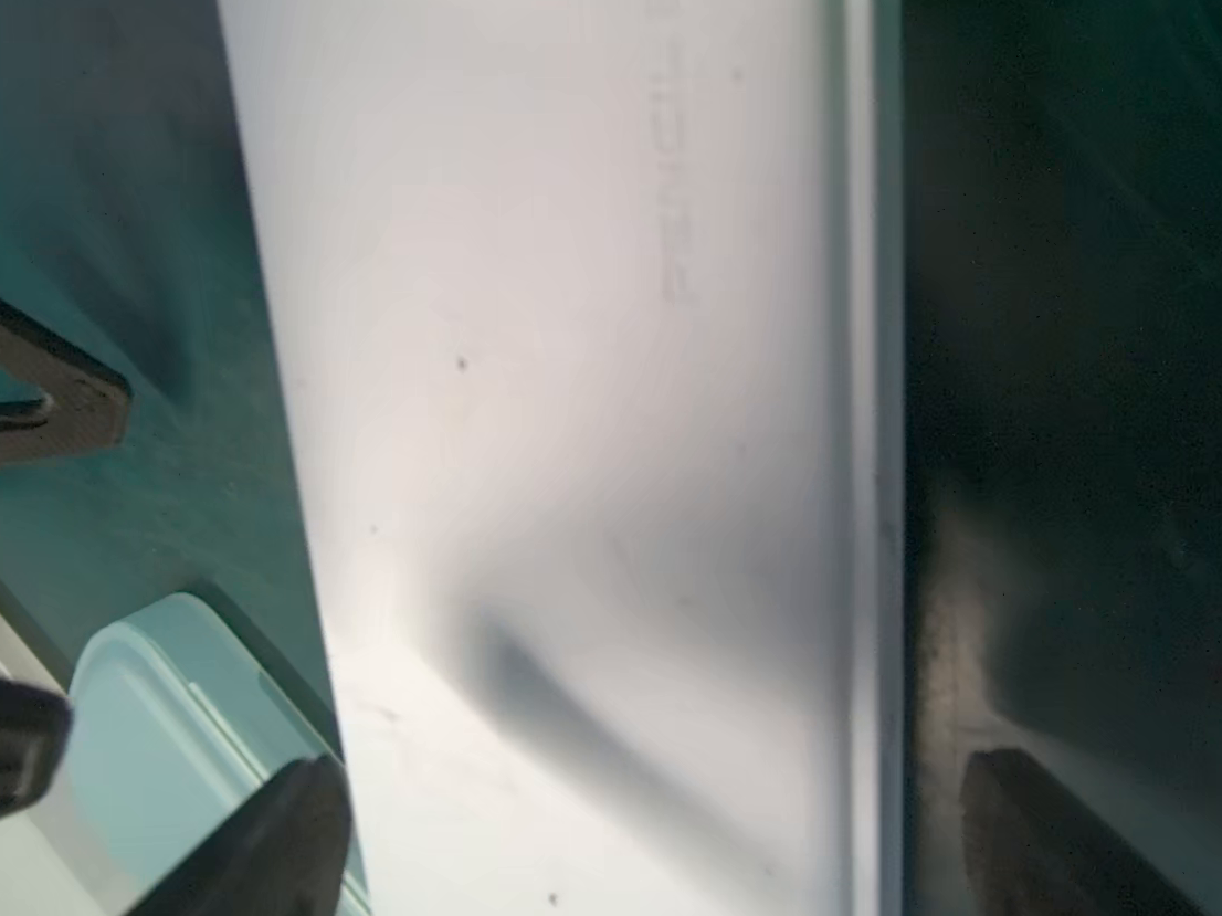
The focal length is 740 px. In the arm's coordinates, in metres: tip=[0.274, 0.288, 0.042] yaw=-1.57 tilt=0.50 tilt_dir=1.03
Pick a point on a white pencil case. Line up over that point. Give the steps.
White pencil case: at (587, 337)
Spot straight below the gripper: (647, 810)
Error right in the image ≈ -0.007 m
Error up in the image ≈ 0.057 m
Image right, in the arm's axes = (cos(yaw), sin(yaw)) = (cos(-1.57), sin(-1.57)) = (0.001, -1.000)
Image up, in the arm's axes = (-sin(yaw), cos(yaw)) = (1.000, 0.001)
Move = error right · image right + error up · image up = -0.007 · (0.001, -1.000) + 0.057 · (1.000, 0.001) = (0.057, 0.007) m
Target = tip + move = (0.274, 0.288) + (0.057, 0.007) = (0.331, 0.295) m
Length of the move = √(0.057² + 0.007²) = 0.057 m
Lined up already (within 0.02 m)? 0.057 ≥ 0.02, so no
